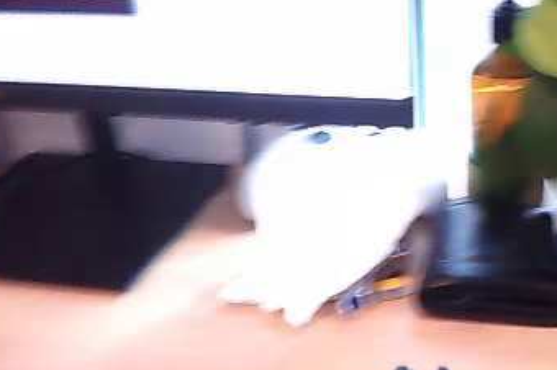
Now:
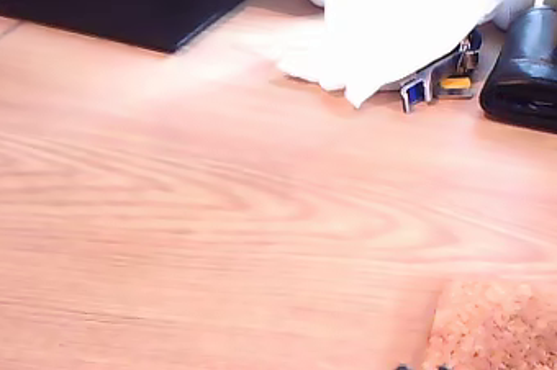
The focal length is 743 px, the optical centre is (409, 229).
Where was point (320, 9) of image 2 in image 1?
[252, 224]
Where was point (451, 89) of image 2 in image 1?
[384, 291]
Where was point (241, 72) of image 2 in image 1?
[190, 304]
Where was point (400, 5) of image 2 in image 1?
[329, 224]
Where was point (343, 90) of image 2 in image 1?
[282, 311]
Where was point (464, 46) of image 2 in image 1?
[392, 253]
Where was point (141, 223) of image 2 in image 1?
out of view
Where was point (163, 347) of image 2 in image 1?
out of view
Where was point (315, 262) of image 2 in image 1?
out of view
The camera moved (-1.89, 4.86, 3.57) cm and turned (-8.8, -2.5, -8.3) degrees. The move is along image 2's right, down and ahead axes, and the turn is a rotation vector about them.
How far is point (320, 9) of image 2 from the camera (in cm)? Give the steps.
Match in image 1: (252, 224)
Lens distortion: small
With the camera's turn undone = (252, 224) rotated by (8.8, 2.5, 8.3) degrees = (294, 89)
Disparity in y = 89 − 9 = 80 px
Pixels from centre = 89 − 229 = -140 px
Depth = (focal length × move down − pixels from centre × move ahead) / disparity = (743 × 4.86 − (-140) × 3.57) / 80 = (3610.98 − (-499.8)) / 80 = 4110.78 / 80 = 51.4 cm
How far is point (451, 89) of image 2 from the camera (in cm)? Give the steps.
Match in image 1: (384, 291)
Lens distortion: small
With the camera's turn undone = (384, 291) rotated by (8.8, 2.5, 8.3) degrees = (416, 175)
Disparity in y = 175 − 89 = 86 px
Pixels from centre = 175 − 229 = -54 px
Depth = (focal length × move down − pixels from centre × move ahead) / disparity = (743 × 4.86 − (-54) × 3.57) / 86 = (3610.98 − (-192.78)) / 86 = 3803.76 / 86 = 44.2 cm
